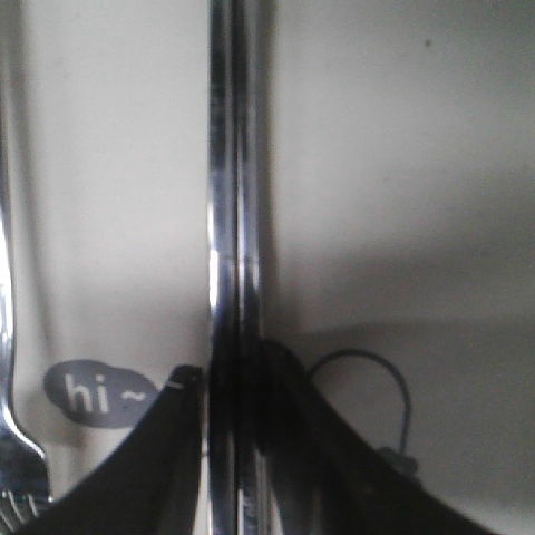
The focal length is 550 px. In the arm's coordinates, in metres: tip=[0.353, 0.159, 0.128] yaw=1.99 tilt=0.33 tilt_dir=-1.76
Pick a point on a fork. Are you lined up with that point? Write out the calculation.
Fork: pixel (5, 468)
Going straight down, the gripper lands at: (252, 387)
Gap right in the image ≈ -0.058 m
Gap up in the image ≈ -0.020 m
Image right, in the arm's axes = (cos(yaw), sin(yaw)) = (cos(1.99), sin(1.99)) = (-0.407, 0.913)
Image up, in the arm's axes = (-sin(yaw), cos(yaw)) = (-0.913, -0.407)
Move = gap right × image right + gap up × image up = -0.058 × (-0.407, 0.913) + (-0.020) × (-0.913, -0.407) = (0.042, -0.045) m
New position = tip + move = (0.353, 0.159) + (0.042, -0.045) = (0.395, 0.114) m
Length of the move = √(0.042² + (-0.045)²) = 0.062 m
Lined up (within 0.02 m)? 0.062 ≥ 0.02, so no
